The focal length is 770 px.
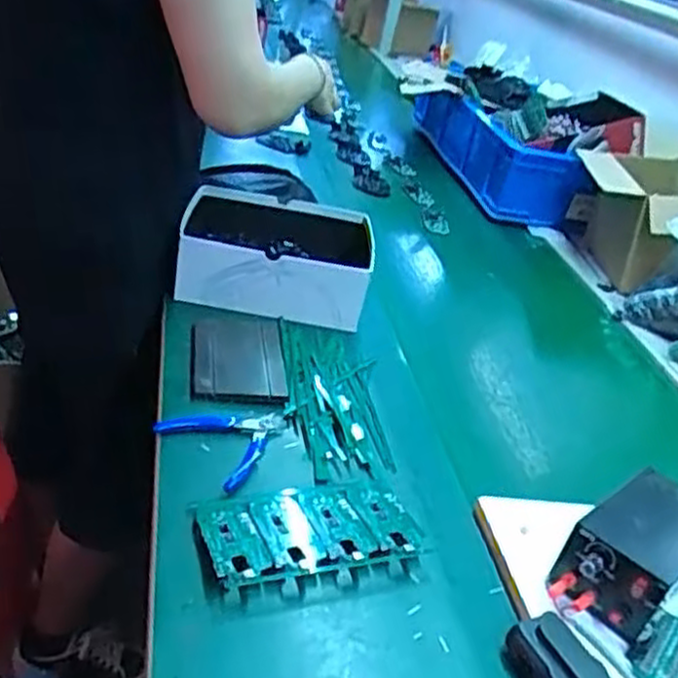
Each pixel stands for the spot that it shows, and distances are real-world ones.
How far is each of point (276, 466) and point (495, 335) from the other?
0.70 metres

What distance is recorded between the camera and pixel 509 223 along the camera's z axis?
1563mm

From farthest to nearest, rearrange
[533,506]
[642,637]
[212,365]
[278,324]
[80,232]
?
[80,232]
[278,324]
[212,365]
[533,506]
[642,637]

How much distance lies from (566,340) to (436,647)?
81.0 cm

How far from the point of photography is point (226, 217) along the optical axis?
107.5cm

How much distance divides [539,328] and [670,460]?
0.991 ft

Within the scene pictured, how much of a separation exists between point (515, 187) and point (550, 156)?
84 millimetres

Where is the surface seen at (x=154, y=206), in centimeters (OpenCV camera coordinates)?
(-30.3, -21.8, 125.6)

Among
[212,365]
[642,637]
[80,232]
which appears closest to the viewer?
[642,637]

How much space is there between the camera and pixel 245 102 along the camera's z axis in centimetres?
96.7

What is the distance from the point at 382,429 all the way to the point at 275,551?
24.2cm

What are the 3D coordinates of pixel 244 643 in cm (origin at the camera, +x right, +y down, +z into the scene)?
(-7.0, 22.6, 56.4)

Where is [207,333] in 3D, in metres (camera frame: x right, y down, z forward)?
(-0.160, -0.007, 0.936)

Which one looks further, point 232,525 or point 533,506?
point 533,506

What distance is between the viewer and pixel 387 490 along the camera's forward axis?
74.2 cm

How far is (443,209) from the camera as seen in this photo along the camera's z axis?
1.51m

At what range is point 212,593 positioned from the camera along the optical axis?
592 mm

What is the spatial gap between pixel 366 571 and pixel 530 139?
1106mm

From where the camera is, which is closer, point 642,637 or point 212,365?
point 642,637

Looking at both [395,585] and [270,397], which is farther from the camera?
[270,397]

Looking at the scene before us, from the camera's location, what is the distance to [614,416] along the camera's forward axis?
1257 mm

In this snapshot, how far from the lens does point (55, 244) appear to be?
123.1 centimetres

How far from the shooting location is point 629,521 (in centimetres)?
64.4
